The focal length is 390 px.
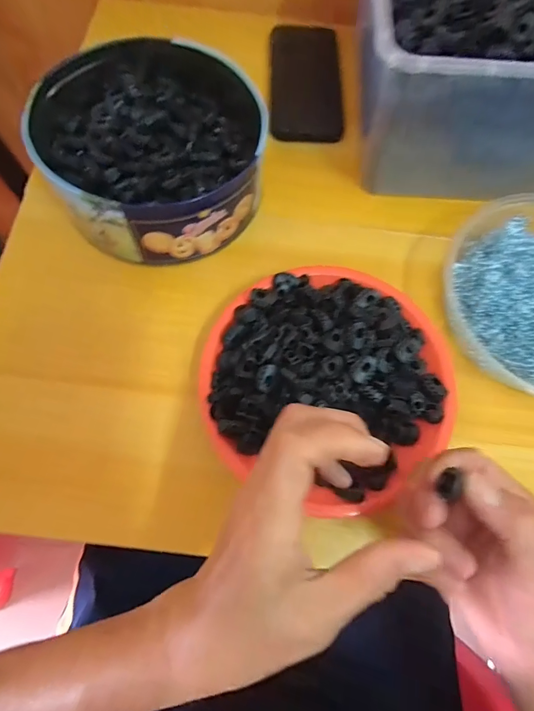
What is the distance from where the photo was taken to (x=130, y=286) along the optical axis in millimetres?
454

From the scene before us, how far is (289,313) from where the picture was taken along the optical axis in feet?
0.993

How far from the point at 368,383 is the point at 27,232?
33.7cm

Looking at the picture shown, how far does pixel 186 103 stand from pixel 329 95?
0.177m

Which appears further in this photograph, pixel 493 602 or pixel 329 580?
pixel 493 602

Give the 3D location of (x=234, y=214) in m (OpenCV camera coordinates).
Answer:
(-0.028, -0.123, 0.335)

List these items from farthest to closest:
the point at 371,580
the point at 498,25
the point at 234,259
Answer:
the point at 234,259 → the point at 498,25 → the point at 371,580

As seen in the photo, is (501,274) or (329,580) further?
(501,274)

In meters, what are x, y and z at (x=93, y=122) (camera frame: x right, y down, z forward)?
(-0.152, -0.205, 0.339)

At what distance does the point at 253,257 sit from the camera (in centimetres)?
52.3

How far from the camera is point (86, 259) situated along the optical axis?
413 millimetres

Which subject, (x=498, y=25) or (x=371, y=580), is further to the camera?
(x=498, y=25)

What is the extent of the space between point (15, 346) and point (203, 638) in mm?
302

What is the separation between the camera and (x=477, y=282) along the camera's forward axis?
1.082 ft

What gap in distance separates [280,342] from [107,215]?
0.166m

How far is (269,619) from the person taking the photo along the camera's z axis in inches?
6.57

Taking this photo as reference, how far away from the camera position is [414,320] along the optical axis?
32.3cm

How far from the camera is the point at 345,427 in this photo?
175 millimetres

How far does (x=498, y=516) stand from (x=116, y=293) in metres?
0.411

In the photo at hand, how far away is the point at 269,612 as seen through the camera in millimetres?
167

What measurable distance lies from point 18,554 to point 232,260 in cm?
69.7

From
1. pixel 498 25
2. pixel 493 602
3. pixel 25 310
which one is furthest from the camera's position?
pixel 25 310

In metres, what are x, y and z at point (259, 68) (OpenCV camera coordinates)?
(-0.009, -0.331, 0.444)
